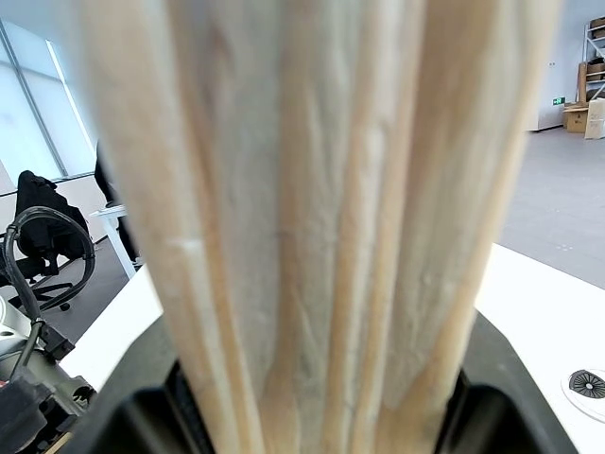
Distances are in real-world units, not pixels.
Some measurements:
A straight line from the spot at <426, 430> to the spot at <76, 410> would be 0.205 metres long.
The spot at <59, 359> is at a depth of 0.199 metres.
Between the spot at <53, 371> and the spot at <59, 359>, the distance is 0.020 metres.
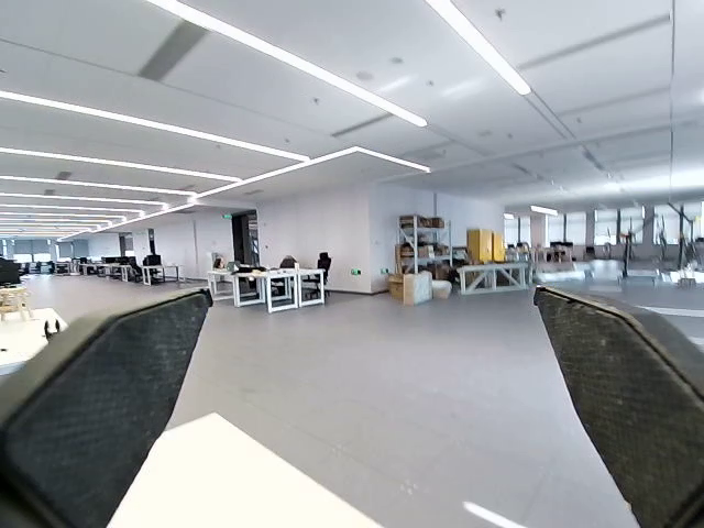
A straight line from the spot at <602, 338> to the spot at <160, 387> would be 0.096 metres long.
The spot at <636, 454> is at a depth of 0.061 metres.
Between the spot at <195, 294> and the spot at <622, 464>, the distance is 0.105 metres.
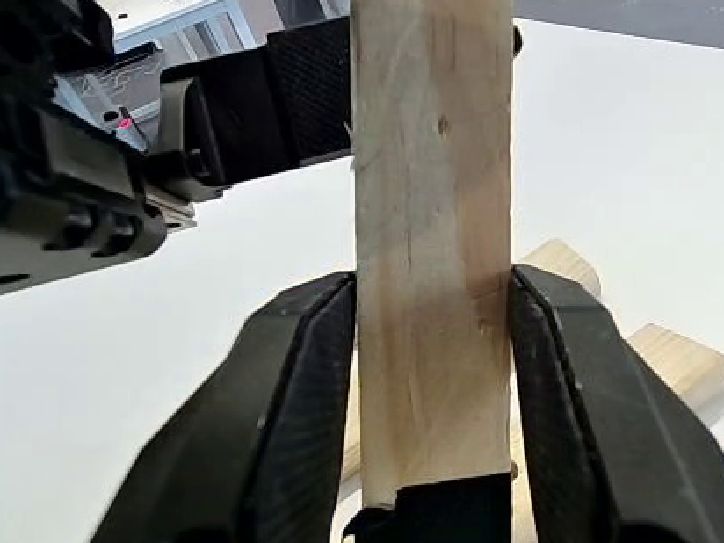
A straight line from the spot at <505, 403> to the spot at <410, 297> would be 0.028 metres long.
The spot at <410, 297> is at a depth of 0.103 metres.
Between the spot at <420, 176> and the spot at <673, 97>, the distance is 0.401 metres.
